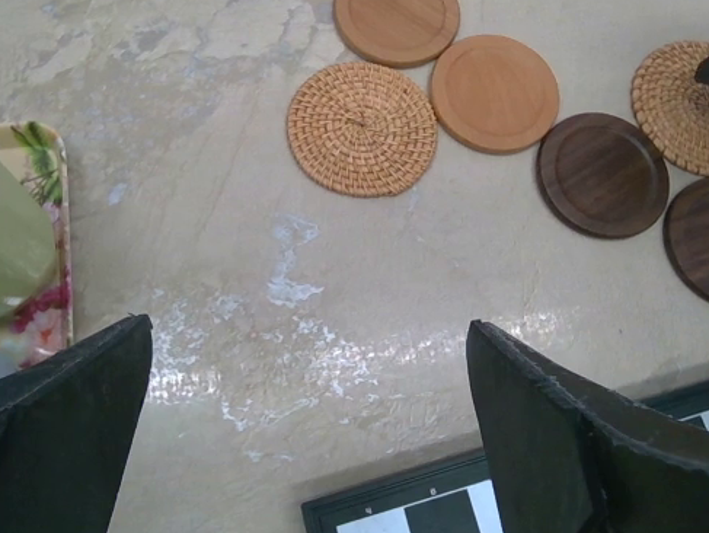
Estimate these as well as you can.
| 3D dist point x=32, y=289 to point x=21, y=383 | 24 cm |
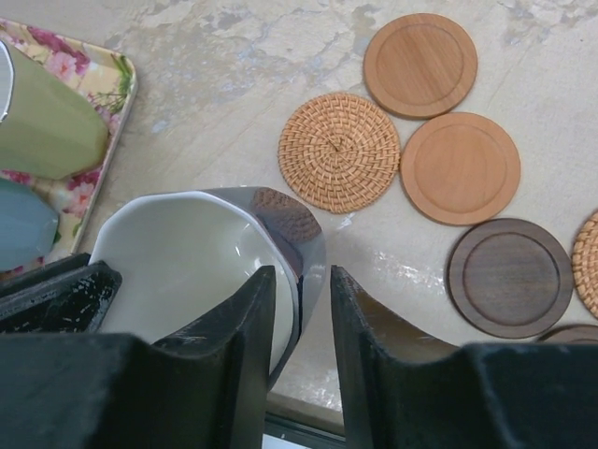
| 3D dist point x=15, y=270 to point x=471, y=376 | 40 cm |
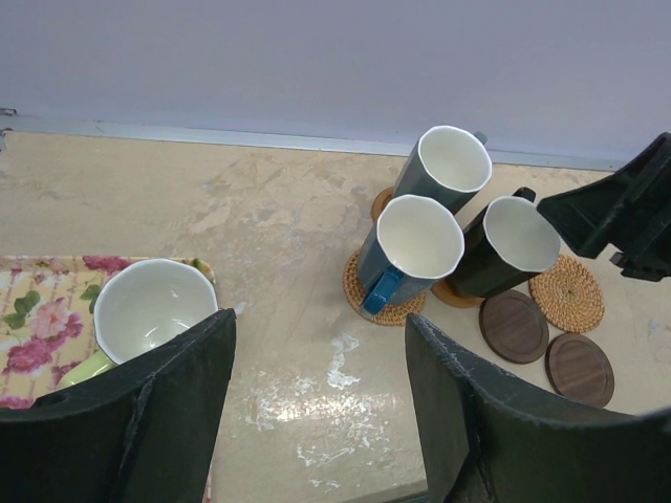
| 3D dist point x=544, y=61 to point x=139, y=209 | 50 cm |
